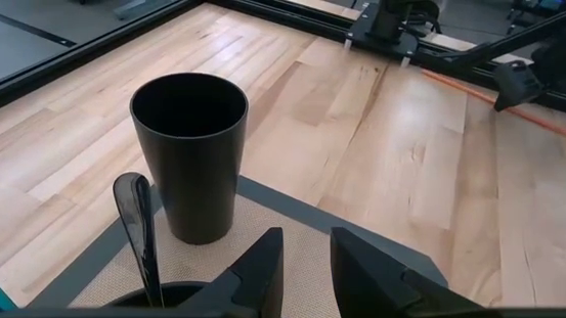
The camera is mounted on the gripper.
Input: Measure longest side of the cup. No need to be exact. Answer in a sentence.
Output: It's 14 centimeters long.
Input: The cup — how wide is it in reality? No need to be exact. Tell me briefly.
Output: Close to 7 centimeters.
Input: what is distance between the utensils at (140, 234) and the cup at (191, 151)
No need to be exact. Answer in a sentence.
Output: It comes to 6 centimeters.
